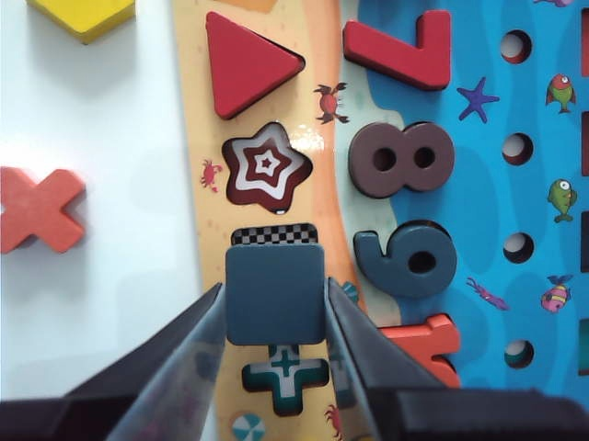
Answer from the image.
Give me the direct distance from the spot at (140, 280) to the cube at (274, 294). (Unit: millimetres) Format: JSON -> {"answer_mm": 60}
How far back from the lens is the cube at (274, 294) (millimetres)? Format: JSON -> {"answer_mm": 133}
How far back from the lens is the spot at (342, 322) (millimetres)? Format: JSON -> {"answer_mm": 106}
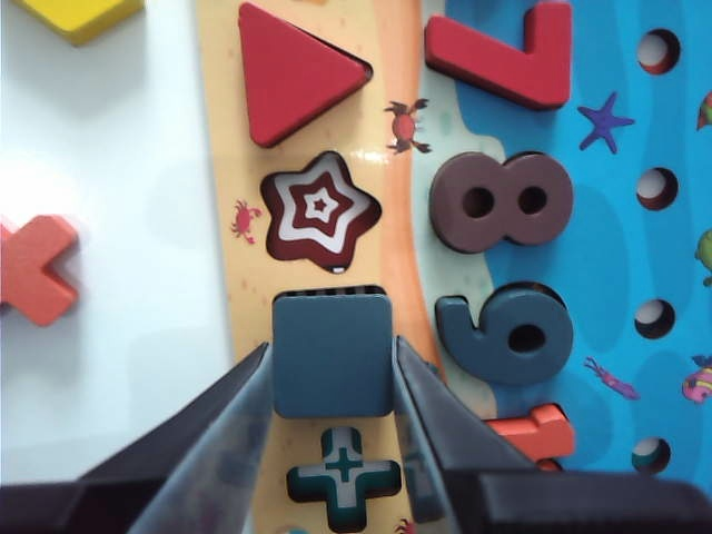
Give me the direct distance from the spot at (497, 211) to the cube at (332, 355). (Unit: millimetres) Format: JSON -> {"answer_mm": 59}
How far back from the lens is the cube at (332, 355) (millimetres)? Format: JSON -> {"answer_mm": 131}
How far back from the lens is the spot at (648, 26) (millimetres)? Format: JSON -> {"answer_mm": 140}
